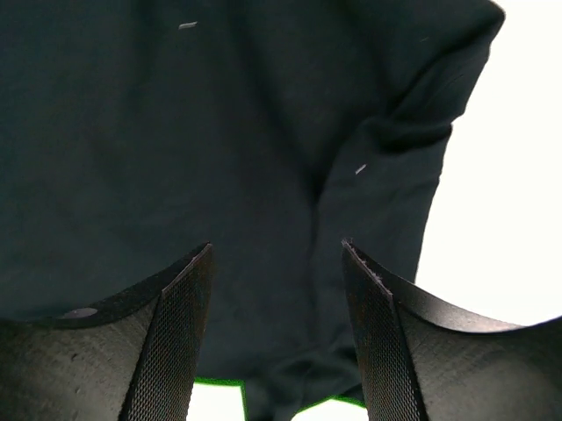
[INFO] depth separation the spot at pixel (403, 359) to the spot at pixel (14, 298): 0.263m
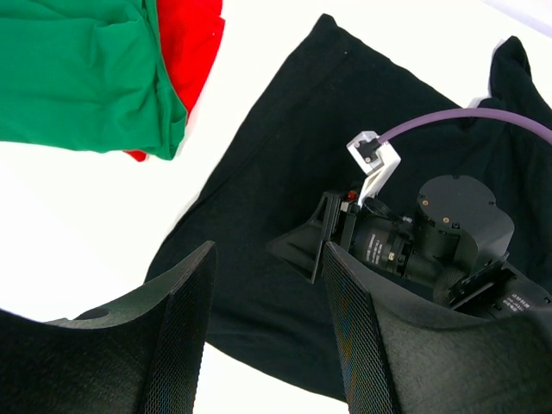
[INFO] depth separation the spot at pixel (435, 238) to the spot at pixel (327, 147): 0.191m
